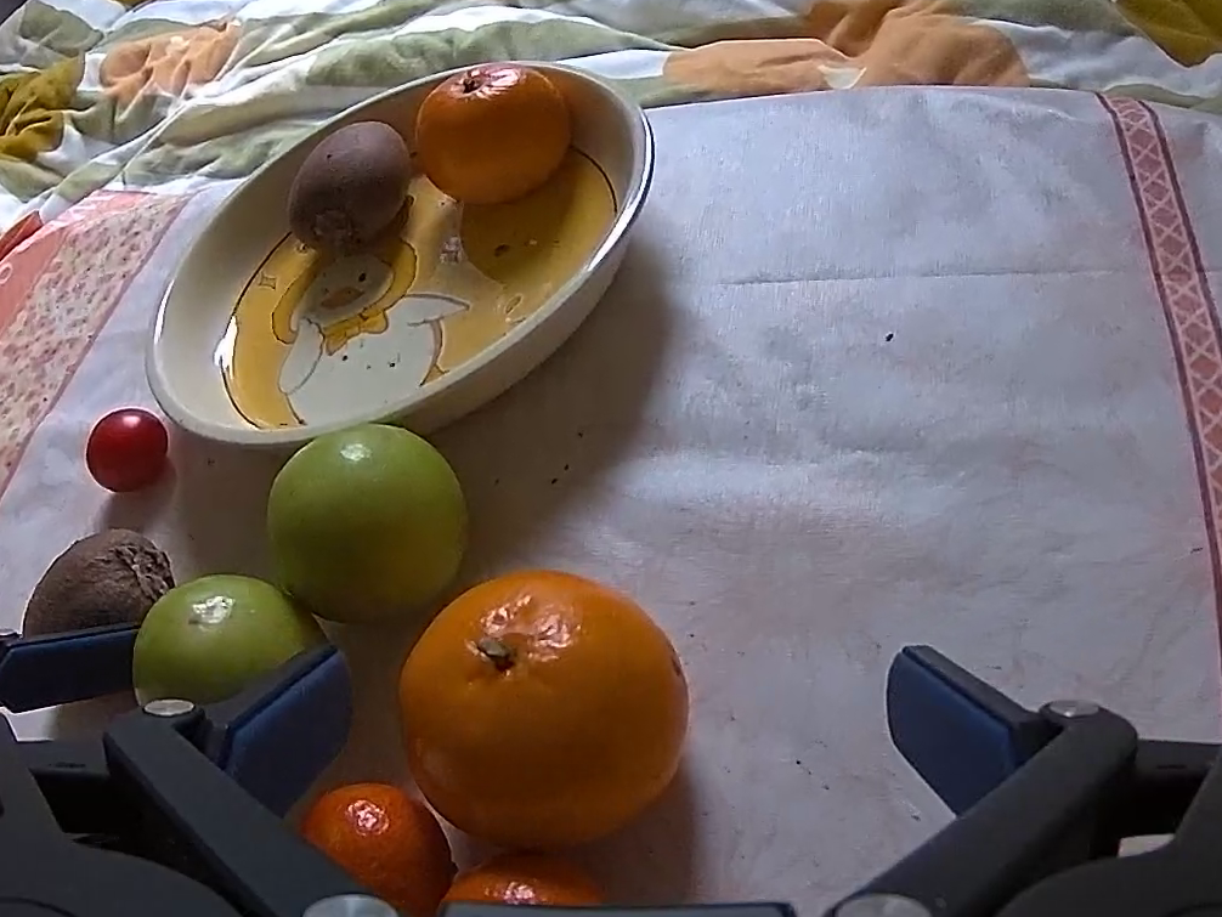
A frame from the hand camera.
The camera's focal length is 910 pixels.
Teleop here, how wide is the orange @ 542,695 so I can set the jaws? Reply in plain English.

I'd put it at 6.0 centimetres.

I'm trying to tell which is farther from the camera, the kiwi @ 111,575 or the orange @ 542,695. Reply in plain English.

Looks like the kiwi.

